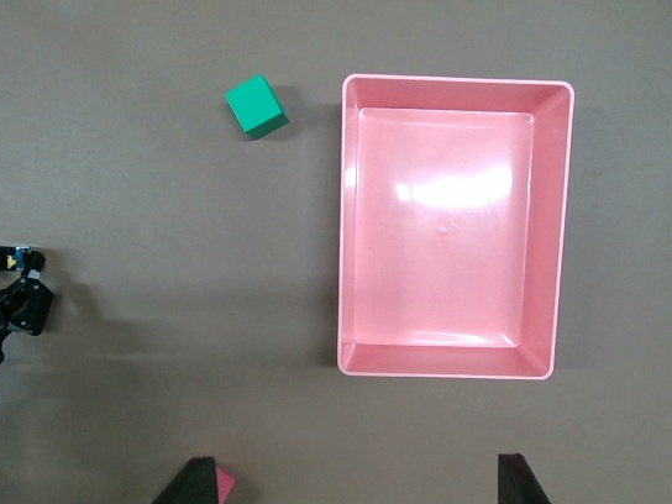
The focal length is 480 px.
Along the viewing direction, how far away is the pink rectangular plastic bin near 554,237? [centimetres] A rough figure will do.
54cm
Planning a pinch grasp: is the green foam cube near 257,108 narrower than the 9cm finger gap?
yes
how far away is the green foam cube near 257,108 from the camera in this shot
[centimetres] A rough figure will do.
54cm
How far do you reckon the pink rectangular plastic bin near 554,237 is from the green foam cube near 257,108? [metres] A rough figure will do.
0.37m
